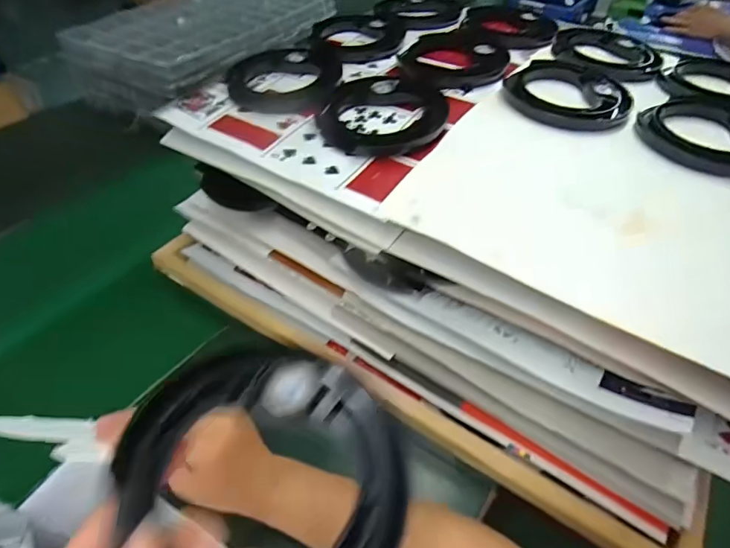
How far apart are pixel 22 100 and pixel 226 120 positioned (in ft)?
7.396

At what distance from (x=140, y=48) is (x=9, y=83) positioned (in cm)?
176.4

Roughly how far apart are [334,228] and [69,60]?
30.54 inches

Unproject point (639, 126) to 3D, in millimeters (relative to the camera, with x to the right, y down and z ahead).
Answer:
(273, -146, 437)

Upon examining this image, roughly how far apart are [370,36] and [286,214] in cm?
31.5

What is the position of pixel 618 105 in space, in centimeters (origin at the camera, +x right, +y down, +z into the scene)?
(25.8, -17.2, 44.7)

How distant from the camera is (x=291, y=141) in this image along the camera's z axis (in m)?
0.434

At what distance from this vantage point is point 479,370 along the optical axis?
1.248 ft

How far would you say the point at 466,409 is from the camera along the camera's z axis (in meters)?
0.402

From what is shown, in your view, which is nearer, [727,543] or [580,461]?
[580,461]

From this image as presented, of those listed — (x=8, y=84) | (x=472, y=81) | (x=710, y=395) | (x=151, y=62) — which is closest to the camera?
(x=710, y=395)

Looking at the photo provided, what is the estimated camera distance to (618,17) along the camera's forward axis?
46.67 inches

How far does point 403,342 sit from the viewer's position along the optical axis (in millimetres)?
407

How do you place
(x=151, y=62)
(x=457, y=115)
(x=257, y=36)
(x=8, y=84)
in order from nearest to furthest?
(x=457, y=115) < (x=151, y=62) < (x=257, y=36) < (x=8, y=84)

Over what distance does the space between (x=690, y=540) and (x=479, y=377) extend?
18.6 centimetres

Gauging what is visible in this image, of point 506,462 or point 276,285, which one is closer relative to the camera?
point 506,462

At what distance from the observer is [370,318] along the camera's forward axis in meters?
0.412

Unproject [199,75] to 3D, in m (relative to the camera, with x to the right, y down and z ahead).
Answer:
(-0.277, -0.332, 0.735)

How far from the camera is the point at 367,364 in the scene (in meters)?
0.446

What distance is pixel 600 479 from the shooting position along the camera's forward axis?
348 millimetres

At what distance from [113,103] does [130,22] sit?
167mm

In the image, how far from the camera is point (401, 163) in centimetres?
40.1
